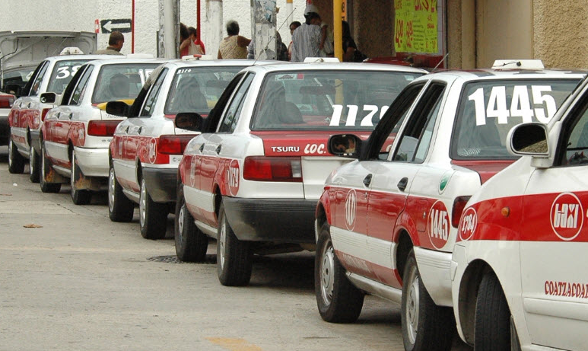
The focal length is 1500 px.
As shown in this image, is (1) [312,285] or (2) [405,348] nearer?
(2) [405,348]

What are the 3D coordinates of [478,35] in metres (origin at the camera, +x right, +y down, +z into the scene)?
(2.45, -1.85, 19.80)

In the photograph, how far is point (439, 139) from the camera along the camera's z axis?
8.16 meters

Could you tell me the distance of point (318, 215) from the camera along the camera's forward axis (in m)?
10.1

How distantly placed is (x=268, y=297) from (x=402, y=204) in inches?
118

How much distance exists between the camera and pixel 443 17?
20.8 meters

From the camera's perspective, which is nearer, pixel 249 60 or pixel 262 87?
pixel 262 87

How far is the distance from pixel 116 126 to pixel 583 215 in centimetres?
1131

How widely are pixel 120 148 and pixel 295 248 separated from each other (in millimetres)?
4626

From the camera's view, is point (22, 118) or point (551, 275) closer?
point (551, 275)

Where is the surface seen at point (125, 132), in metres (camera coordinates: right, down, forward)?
(-1.72, -0.44, 15.32)

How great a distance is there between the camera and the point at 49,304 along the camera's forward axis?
10283 millimetres

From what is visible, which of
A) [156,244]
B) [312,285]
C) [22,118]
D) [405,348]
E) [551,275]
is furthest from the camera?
[22,118]

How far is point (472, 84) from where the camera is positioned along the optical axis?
27.5 feet

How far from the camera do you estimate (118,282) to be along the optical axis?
37.9ft

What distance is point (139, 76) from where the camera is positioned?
708 inches

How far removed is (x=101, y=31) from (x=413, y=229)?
105 feet

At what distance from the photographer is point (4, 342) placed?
8.73 m

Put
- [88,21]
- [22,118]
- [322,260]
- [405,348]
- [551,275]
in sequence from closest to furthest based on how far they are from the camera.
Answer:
[551,275]
[405,348]
[322,260]
[22,118]
[88,21]

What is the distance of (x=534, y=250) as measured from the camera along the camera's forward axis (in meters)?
6.56

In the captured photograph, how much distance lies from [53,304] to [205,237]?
2.81 meters

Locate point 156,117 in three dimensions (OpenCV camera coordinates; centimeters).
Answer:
(-133, -56, 1451)

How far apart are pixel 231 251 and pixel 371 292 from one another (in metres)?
2.36
